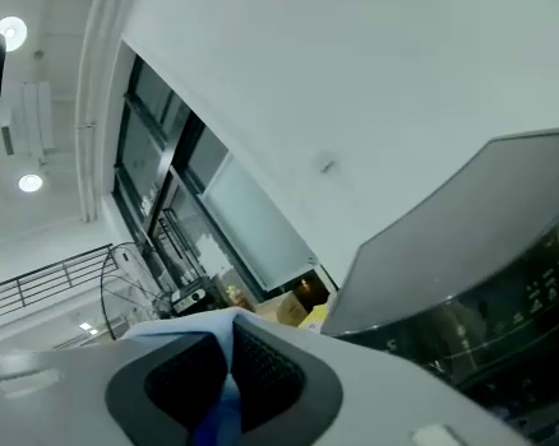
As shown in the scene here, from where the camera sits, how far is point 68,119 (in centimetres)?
197.4

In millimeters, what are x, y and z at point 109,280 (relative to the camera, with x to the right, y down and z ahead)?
(-3895, 1408, 3286)

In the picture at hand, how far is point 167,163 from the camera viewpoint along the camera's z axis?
1.981 metres

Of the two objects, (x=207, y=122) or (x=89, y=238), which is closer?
(x=207, y=122)

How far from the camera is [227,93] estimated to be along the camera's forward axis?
3.571 ft

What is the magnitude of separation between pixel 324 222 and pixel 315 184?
0.689 ft

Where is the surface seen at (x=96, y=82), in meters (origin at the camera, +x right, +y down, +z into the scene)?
(-2.758, -2.347, 1.771)

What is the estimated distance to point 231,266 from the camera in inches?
80.33

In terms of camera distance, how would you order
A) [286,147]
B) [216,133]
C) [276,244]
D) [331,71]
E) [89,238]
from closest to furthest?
[331,71], [286,147], [216,133], [276,244], [89,238]

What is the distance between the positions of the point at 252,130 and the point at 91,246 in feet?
16.577

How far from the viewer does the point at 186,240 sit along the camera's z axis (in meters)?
2.394

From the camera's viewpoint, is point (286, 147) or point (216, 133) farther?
point (216, 133)

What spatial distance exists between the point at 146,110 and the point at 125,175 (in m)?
1.628

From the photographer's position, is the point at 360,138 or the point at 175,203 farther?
the point at 175,203

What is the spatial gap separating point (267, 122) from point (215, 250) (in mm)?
1557

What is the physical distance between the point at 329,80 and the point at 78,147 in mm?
4245

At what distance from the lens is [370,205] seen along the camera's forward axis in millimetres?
927

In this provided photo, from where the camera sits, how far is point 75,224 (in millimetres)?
3227

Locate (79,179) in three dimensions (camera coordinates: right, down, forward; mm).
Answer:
(-4163, -988, 2678)

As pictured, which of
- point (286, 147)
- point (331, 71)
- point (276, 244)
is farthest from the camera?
point (276, 244)

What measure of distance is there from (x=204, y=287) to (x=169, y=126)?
2.365 meters

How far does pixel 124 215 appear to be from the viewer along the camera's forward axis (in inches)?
135.58

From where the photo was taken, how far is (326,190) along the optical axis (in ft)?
3.324
